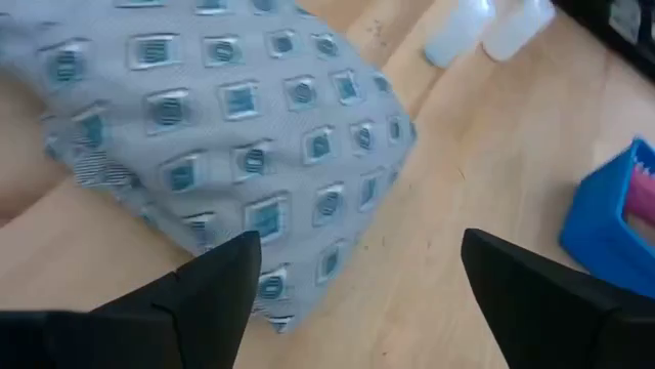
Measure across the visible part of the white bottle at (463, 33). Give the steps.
Physical size ≈ 3.4 cm
Edge pixels: (446, 20), (476, 43)
Size in pixels = √((476 - 446)² + (43 - 20)²) = 38 px
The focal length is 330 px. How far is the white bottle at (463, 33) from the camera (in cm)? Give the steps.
Distance = focal length · physical size / size in pixels = 330 · 3.4 / 38 = 29.5 cm
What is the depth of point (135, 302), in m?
0.06
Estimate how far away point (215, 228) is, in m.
0.15
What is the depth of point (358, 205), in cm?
18.5
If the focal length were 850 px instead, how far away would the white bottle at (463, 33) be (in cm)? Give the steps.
Distance = focal length · physical size / size in pixels = 850 · 3.4 / 38 = 76.1 cm
